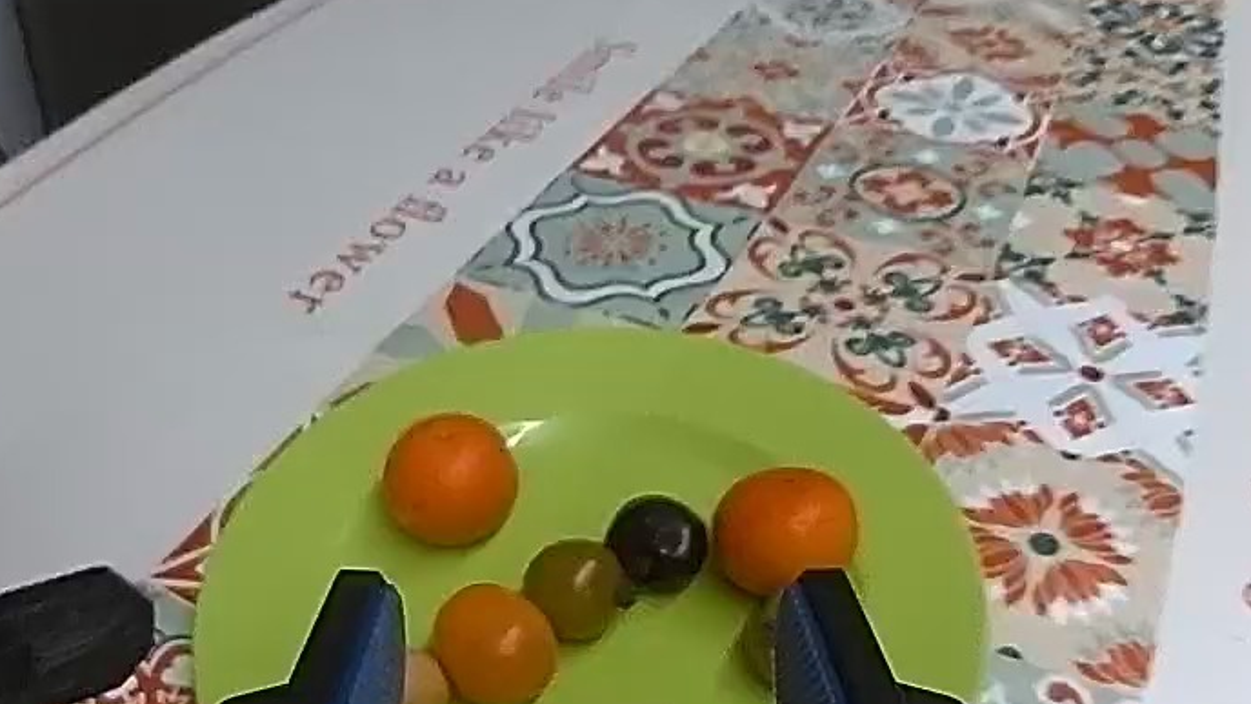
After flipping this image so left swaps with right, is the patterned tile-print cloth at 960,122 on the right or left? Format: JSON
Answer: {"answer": "left"}
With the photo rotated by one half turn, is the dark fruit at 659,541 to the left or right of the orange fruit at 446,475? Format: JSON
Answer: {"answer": "left"}
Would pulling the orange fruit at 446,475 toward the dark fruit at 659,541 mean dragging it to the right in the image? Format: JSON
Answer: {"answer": "yes"}
